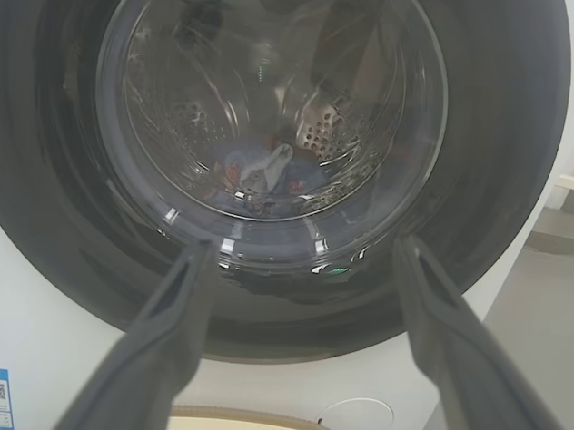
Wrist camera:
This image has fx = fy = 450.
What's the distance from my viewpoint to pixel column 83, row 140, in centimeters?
37.1
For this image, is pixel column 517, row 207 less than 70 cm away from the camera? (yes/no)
Yes.
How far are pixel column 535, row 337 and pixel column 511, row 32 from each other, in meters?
0.874
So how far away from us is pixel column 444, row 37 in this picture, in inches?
13.0
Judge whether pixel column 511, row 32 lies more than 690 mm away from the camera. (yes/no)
No.
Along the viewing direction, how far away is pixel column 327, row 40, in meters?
0.370
